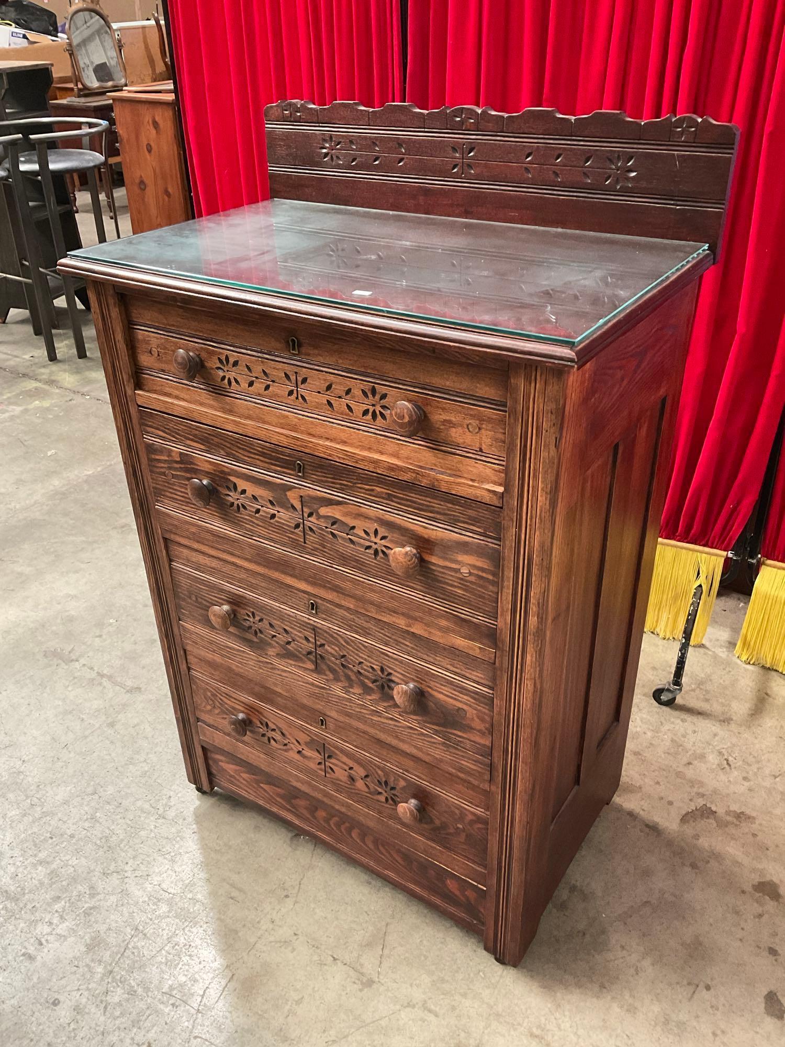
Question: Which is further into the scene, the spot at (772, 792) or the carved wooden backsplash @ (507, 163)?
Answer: The spot at (772, 792)

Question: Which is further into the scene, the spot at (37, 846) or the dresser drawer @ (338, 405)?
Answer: The spot at (37, 846)

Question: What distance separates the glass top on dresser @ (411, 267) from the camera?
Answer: 175.7 centimetres

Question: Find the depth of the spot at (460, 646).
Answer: 180.2 centimetres

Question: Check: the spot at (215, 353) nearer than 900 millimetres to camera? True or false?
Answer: False

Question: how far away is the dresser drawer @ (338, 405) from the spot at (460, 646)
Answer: 38.5 centimetres

